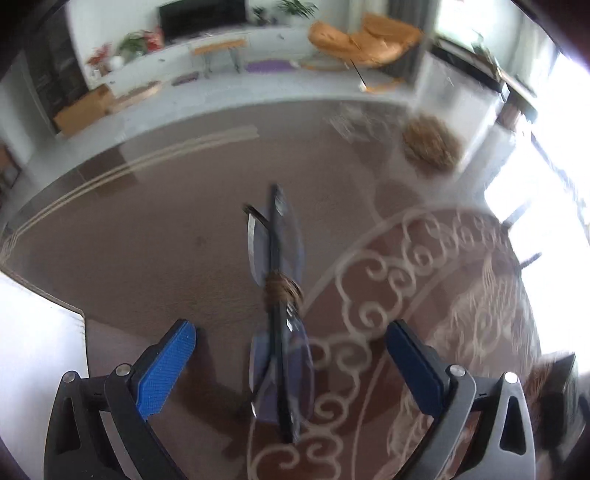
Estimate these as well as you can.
more remote of the jar at <431, 142> and the spot at pixel <177, 74> ... spot at pixel <177, 74>
measured depth of the spot at pixel <166, 281> (centimeters) ... 15.0
the spot at pixel <332, 290> / the jar at <431, 142> distance (centimeters) ... 18.9
the spot at pixel <332, 290> vs the spot at pixel <343, 133> closest ... spot at pixel <332, 290>
nearer the camera, the spot at pixel <328, 434> or the spot at pixel <293, 163> ... spot at pixel <328, 434>
